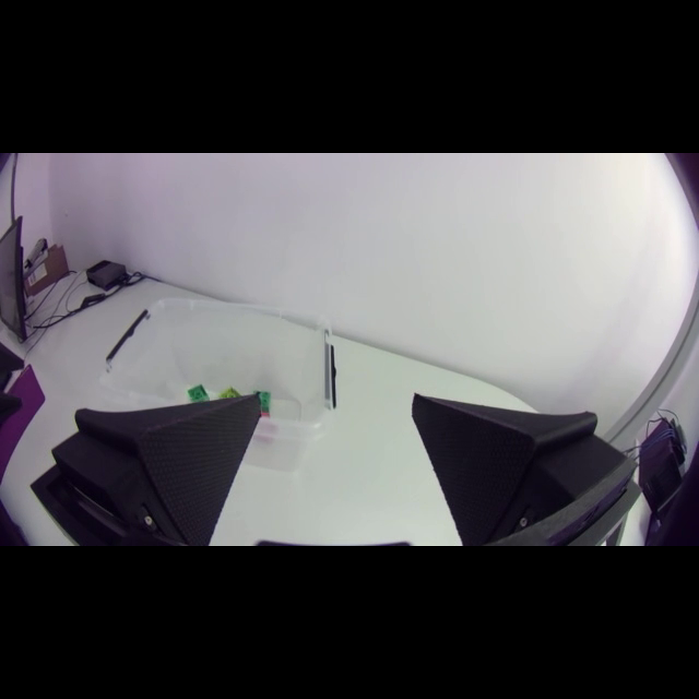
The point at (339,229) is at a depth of 0.475 m.
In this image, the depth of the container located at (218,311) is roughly 0.334 m.
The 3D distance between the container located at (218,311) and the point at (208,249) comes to 0.365 m.
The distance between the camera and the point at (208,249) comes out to 0.580 m.
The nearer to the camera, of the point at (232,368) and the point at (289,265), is the point at (232,368).
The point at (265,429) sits 0.206 m from the camera.
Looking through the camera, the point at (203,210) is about 0.513 m away.
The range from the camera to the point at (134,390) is 0.253 m.
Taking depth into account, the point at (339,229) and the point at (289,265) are 0.147 m apart.
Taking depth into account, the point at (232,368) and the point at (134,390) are 0.172 m apart.
